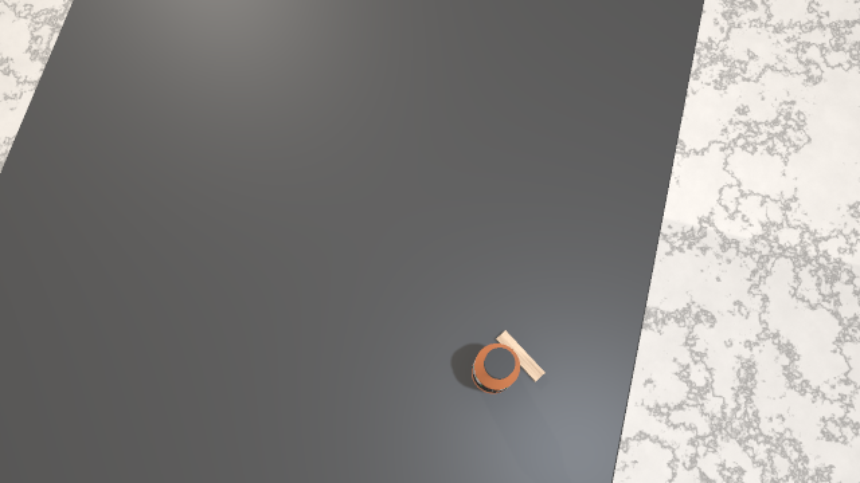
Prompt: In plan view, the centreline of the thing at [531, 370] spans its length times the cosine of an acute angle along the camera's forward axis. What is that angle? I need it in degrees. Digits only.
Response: 42

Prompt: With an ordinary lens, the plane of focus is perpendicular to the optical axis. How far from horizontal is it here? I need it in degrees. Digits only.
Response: 15

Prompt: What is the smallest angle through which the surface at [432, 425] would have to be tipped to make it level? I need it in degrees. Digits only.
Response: 0

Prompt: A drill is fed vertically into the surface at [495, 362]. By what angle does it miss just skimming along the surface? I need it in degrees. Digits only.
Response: 90

